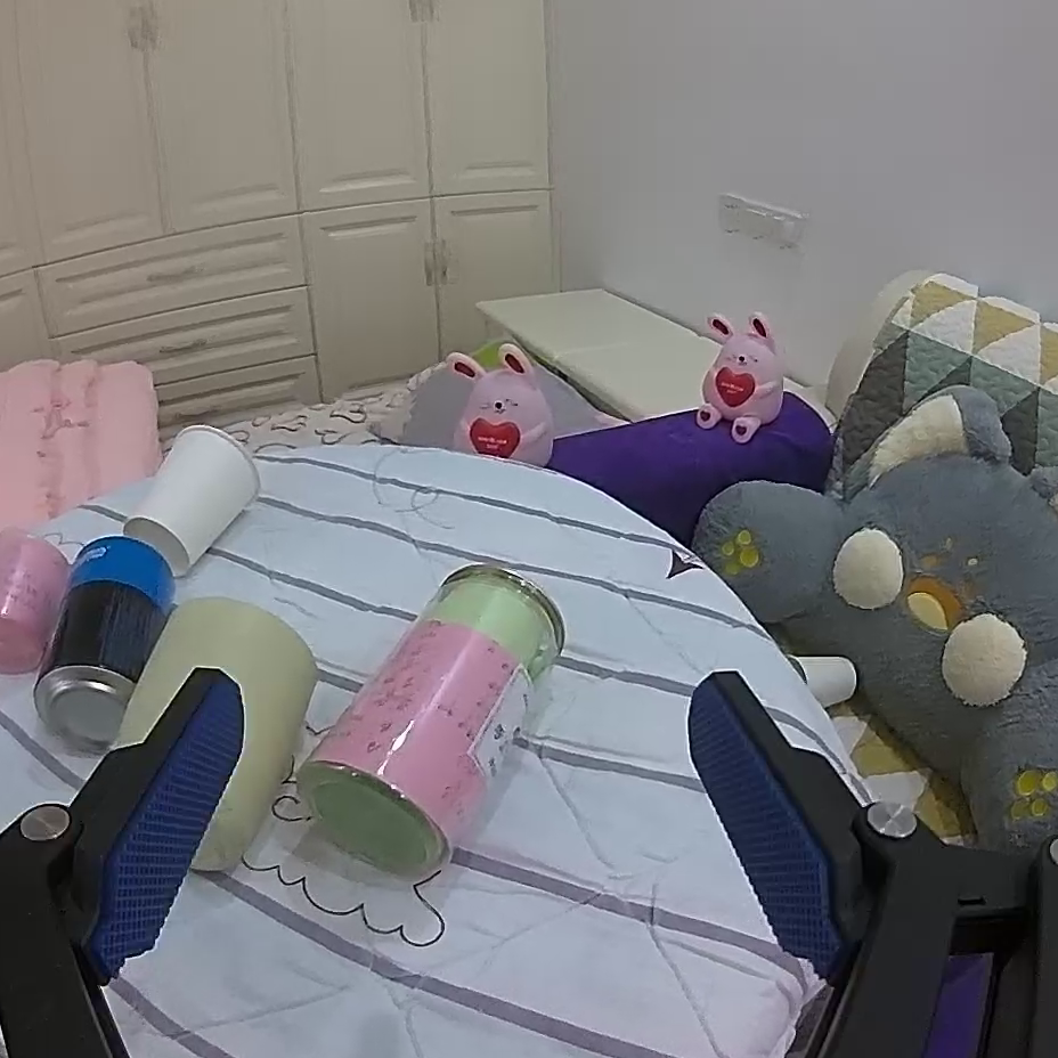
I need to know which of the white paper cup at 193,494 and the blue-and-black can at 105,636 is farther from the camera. Of the white paper cup at 193,494 and the blue-and-black can at 105,636, the one with the larger depth is the white paper cup.
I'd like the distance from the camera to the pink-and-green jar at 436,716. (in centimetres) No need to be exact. The camera is separated from the pink-and-green jar at 436,716 by 25 centimetres.
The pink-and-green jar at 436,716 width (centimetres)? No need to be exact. For the pink-and-green jar at 436,716, the width is 6 centimetres.
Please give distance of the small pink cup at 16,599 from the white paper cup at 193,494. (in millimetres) Taking depth into account, the small pink cup at 16,599 and the white paper cup at 193,494 are 134 millimetres apart.
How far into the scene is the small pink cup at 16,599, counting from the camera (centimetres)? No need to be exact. The distance between the lens and the small pink cup at 16,599 is 34 centimetres.
